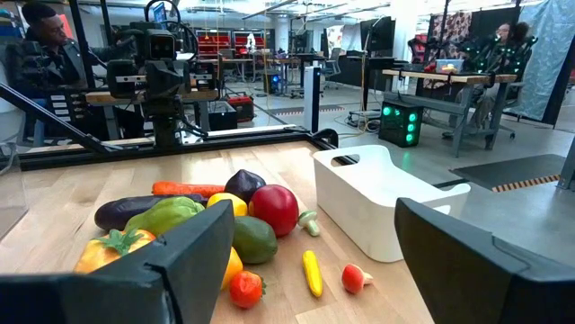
As the camera sees it, on which side, right or left, is the red apple located at x=274, y=208 free to be touched without a sideways swipe also catching the green pepper located at x=174, y=210?

right

Is the strip of image to the left of the green pepper located at x=174, y=210 narrower than the strip to its right?

yes

